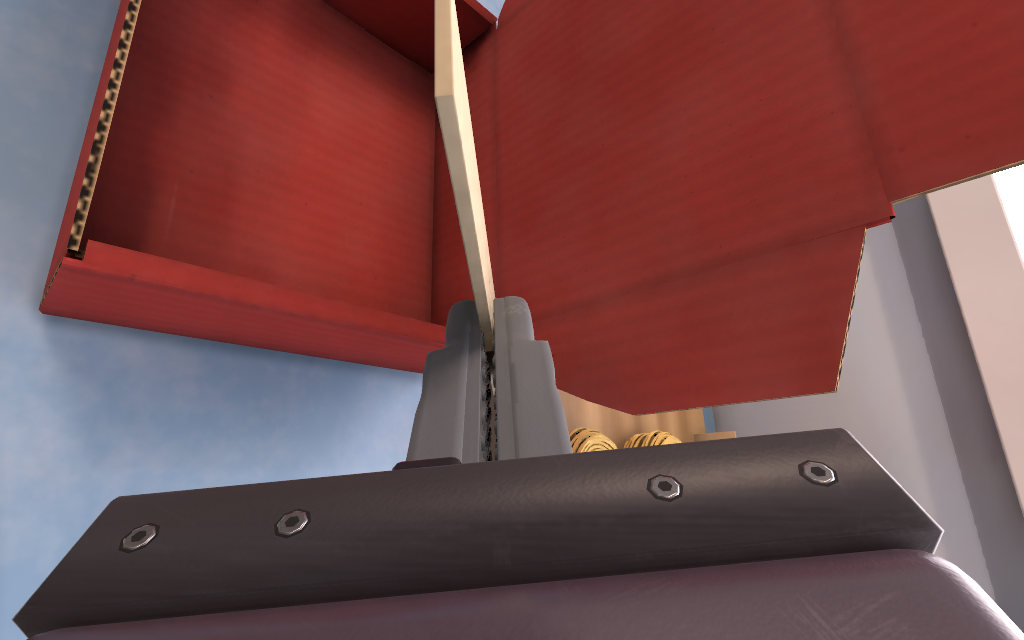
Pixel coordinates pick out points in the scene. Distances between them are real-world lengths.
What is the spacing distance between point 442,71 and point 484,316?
0.06 metres

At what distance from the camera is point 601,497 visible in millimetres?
69

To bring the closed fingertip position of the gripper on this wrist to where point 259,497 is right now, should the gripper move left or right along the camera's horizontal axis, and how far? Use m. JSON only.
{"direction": "left", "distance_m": 0.030}

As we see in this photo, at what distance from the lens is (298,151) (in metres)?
0.26

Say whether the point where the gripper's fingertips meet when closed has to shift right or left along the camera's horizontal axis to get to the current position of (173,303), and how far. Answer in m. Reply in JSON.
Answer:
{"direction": "left", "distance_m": 0.105}

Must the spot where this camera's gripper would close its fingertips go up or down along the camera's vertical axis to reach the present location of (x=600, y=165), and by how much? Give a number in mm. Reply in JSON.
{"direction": "up", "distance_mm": 73}

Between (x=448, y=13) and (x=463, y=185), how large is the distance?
1.14 inches

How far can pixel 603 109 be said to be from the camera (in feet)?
0.79

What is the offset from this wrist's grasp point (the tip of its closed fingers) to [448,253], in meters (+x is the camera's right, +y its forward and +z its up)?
(-0.031, 0.140, 0.041)

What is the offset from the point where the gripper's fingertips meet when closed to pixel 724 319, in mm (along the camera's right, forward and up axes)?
(81, 17, 2)

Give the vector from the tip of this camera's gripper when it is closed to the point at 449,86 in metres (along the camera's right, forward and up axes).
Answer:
(-0.003, -0.087, 0.037)

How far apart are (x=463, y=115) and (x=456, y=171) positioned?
0.01 meters

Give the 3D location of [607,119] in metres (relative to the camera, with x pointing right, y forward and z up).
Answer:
(0.044, 0.238, 0.093)

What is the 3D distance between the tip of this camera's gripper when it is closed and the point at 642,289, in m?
0.07

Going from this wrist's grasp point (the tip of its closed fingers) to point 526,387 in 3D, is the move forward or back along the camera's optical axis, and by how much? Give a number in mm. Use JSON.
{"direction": "back", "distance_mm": 50}

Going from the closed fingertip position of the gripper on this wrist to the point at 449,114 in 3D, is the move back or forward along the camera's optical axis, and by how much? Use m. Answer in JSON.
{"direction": "back", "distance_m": 0.085}

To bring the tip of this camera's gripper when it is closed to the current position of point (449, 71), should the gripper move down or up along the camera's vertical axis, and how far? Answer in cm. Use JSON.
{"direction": "up", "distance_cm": 4.0}

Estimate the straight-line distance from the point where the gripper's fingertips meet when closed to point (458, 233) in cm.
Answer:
14.9

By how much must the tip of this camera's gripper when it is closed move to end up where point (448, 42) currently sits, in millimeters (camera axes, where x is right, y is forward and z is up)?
(-4, -81, 47)

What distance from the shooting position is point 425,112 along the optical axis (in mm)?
340
